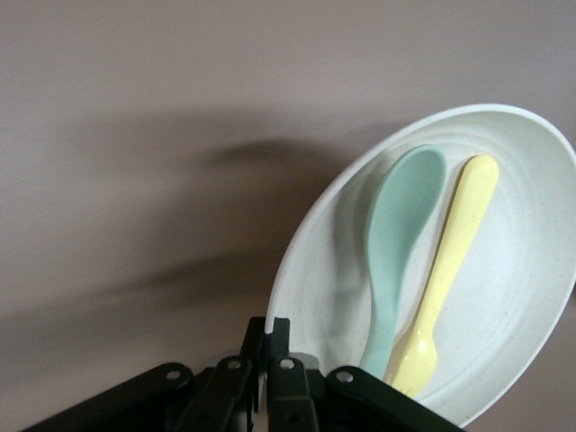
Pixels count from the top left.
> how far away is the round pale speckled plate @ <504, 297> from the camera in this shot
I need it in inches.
The round pale speckled plate @ <504, 297> sits about 8.5 in away.
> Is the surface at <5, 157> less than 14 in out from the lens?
yes
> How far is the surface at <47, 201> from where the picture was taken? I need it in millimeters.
Looks like 176 mm.
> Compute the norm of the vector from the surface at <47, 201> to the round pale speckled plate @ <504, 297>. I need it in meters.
approx 0.267 m
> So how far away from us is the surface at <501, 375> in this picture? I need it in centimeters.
Looks like 21.7 cm.
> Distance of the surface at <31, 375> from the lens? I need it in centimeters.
Depth: 18.9 cm.
